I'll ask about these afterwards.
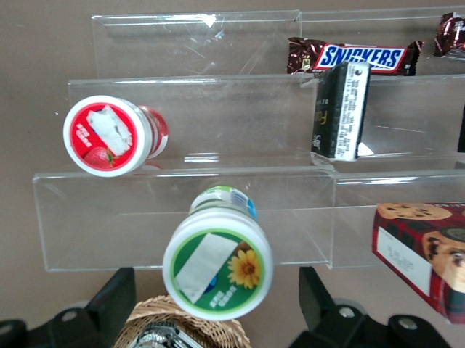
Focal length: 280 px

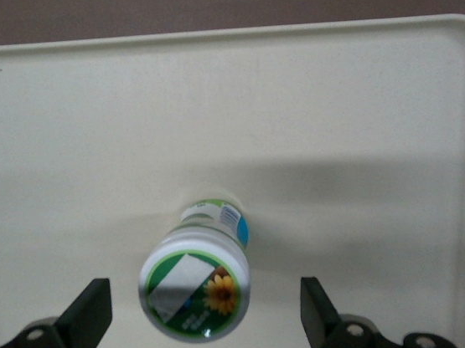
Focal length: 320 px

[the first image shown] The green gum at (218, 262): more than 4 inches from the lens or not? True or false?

True.

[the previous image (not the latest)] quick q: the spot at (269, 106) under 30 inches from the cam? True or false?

True.

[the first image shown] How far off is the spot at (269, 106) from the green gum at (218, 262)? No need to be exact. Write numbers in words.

Nine inches.

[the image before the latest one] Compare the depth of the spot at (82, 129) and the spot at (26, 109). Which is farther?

The spot at (26, 109).

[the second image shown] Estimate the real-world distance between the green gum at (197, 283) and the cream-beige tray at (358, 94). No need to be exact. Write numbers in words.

Six inches.

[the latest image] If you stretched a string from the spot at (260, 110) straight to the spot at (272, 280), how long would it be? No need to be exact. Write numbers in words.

Five inches.

